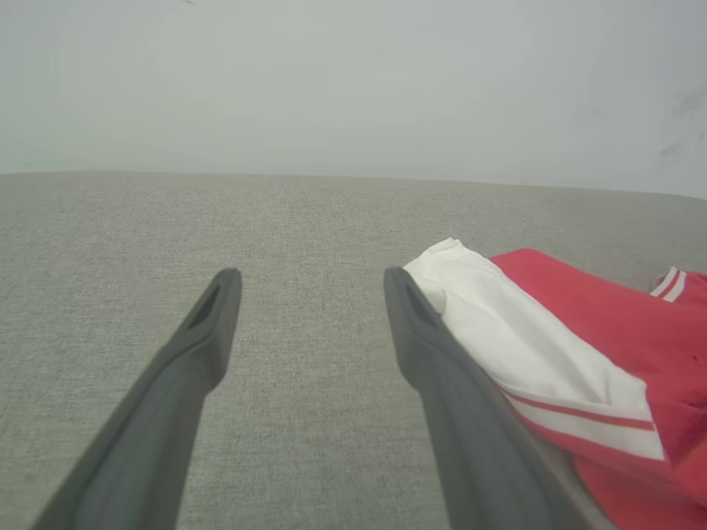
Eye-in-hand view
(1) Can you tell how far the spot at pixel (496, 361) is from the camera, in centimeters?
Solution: 19.5 cm from the camera.
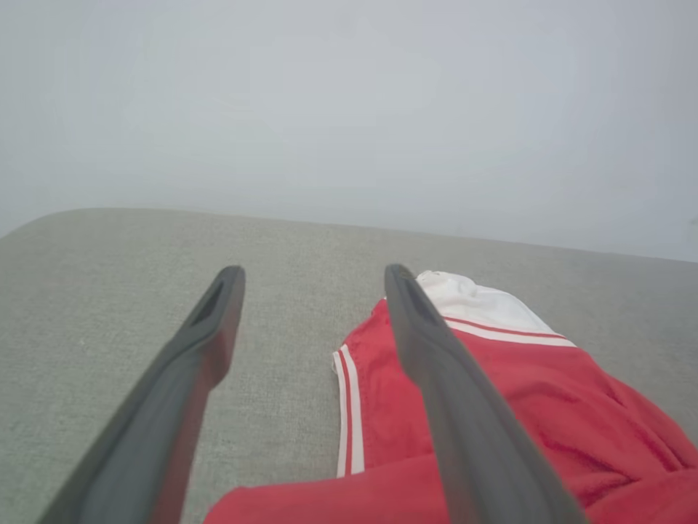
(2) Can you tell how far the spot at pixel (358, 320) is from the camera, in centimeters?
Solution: 31.0 cm from the camera.
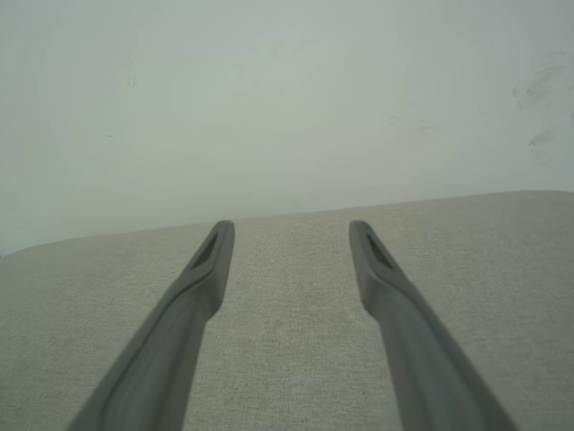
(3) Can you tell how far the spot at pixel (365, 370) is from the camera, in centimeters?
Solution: 22.6 cm from the camera.
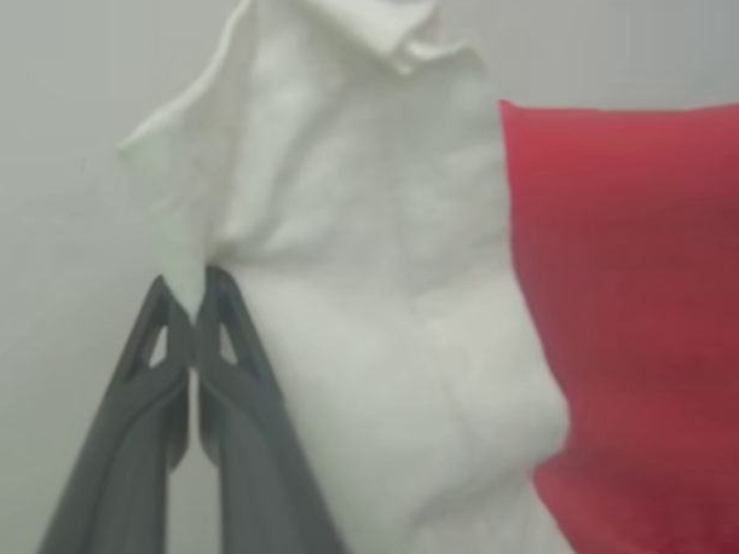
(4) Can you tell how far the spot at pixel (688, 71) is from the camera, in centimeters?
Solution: 46.8 cm from the camera.
